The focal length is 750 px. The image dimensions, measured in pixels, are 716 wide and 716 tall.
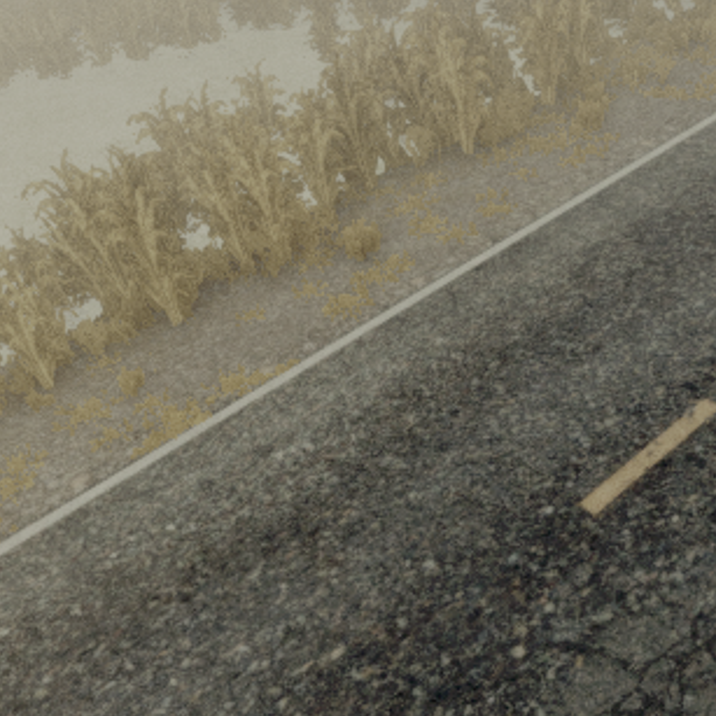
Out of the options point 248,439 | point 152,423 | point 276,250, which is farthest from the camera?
point 276,250

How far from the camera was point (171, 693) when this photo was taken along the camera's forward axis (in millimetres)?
5496

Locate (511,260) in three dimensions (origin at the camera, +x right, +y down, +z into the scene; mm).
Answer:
(1949, -1190, 9390)

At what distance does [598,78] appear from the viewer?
12.8 metres

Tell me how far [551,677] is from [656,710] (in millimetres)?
714

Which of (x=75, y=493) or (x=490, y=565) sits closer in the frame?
(x=490, y=565)

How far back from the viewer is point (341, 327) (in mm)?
9139

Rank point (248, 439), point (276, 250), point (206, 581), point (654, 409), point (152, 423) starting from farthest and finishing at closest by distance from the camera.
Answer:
point (276, 250)
point (152, 423)
point (248, 439)
point (654, 409)
point (206, 581)

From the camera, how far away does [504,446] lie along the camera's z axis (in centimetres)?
685

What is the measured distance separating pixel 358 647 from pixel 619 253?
19.2ft

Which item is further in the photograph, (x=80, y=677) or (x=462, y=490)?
(x=462, y=490)

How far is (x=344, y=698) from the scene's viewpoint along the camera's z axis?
5.21m

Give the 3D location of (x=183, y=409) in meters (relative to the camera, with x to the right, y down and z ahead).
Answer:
(-1.95, 0.61, 8.49)

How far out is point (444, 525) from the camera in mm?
6260

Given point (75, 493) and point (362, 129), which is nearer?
point (75, 493)

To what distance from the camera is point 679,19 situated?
14.0 m

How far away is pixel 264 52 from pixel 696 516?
1738 centimetres

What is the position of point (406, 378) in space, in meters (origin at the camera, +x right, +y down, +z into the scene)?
(0.54, 0.25, 7.91)

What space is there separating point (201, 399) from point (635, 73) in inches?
371

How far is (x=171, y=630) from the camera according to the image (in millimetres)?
5943

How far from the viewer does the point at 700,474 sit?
621 cm

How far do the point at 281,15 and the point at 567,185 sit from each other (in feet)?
39.1

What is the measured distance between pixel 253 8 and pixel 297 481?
16.3m
